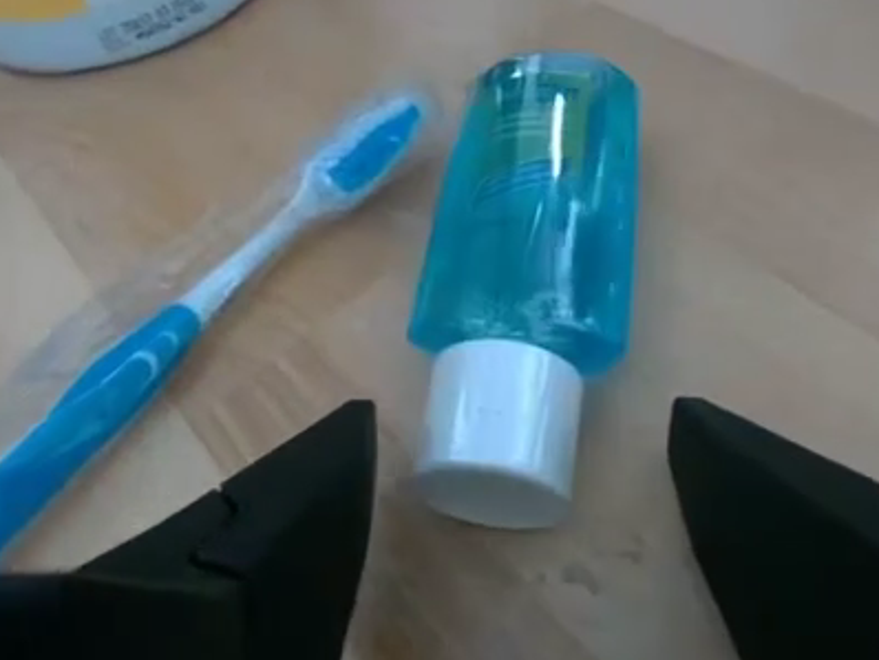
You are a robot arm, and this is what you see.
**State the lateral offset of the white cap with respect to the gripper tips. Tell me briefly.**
0.5 cm left.

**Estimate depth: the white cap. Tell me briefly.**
Somewhere near 8.9 cm.

